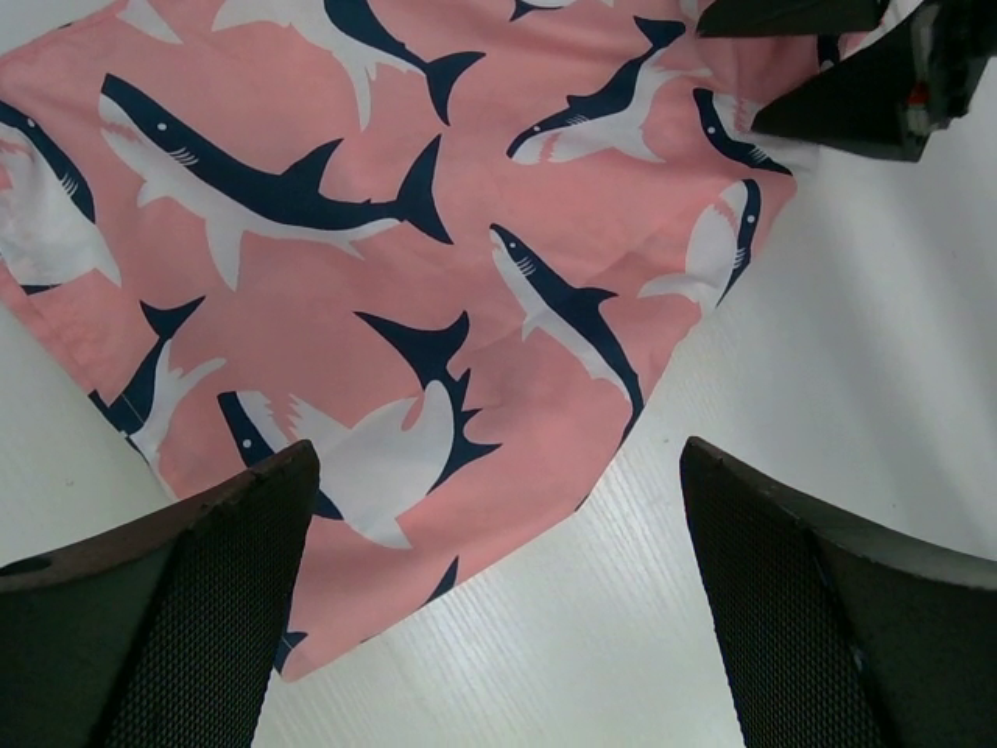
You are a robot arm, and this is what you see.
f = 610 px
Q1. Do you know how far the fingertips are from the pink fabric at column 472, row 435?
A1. Approx. 11.8cm

